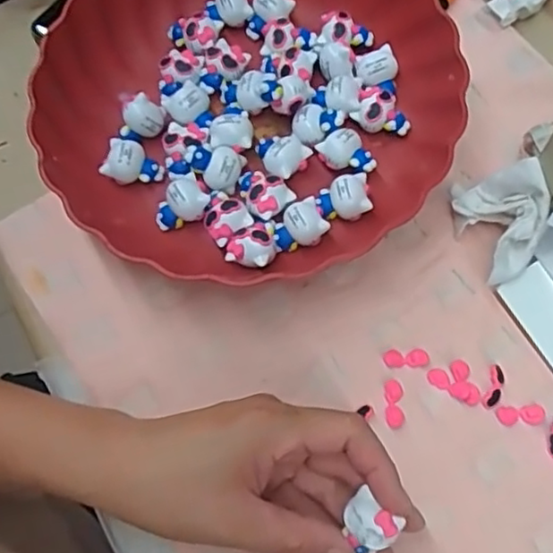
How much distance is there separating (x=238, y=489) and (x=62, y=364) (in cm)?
14.4

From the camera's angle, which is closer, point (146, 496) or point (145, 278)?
point (146, 496)

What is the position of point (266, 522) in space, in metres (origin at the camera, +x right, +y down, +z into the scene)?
(-0.004, 0.108, 0.284)

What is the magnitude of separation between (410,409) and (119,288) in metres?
0.18

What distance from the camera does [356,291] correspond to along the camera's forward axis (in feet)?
1.21

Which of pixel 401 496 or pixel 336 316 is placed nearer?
pixel 401 496

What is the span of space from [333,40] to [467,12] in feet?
0.34

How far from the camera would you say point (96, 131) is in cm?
40.2

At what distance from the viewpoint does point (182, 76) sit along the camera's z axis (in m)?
0.41

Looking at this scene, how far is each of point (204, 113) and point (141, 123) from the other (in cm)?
3.9

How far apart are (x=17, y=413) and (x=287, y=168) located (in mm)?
195

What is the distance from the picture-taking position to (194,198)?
37.5 cm

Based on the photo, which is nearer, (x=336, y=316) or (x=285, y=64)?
(x=336, y=316)

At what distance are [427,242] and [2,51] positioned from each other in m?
0.32

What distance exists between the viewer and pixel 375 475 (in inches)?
11.14

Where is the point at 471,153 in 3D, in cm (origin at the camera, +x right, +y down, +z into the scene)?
(12.1, -7.6, 39.2)

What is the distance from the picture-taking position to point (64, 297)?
1.263 ft

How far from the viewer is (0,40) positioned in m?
0.46

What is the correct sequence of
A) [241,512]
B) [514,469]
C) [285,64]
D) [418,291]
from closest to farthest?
[241,512] → [514,469] → [418,291] → [285,64]

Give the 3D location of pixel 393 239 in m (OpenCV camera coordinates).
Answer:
(0.069, -0.022, 0.377)

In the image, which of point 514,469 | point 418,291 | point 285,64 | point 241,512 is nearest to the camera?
point 241,512

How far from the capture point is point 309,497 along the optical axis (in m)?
0.31

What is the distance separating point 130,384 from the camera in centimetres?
36.0
